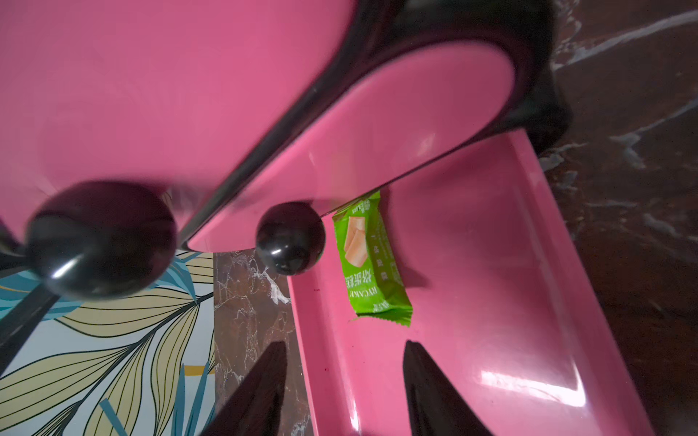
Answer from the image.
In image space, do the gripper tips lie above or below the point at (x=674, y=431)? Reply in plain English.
In the shot, the gripper tips are above the point at (x=674, y=431).
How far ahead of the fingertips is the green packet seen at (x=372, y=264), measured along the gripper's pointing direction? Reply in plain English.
Along the gripper's pointing direction, the green packet seen at (x=372, y=264) lies ahead of the fingertips by 60 mm.
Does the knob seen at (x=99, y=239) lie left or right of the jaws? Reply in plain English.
Relative to the end effector, the knob seen at (x=99, y=239) falls on the left.
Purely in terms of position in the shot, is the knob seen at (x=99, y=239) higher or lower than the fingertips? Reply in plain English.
In the shot, the knob seen at (x=99, y=239) appears higher than the fingertips.
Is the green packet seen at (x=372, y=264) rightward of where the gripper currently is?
Yes
